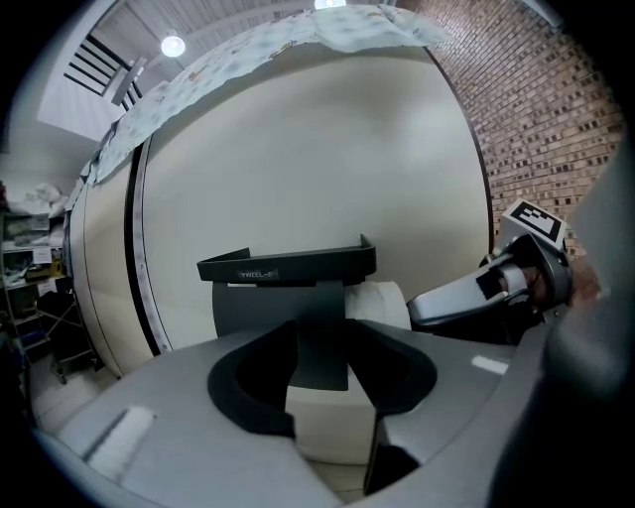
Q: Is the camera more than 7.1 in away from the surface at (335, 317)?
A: no
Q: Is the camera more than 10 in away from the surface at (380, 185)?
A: no
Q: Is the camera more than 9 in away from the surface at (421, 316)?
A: no
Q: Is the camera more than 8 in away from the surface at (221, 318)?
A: no
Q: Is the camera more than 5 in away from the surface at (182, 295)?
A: yes
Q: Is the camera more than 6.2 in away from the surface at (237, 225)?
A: yes
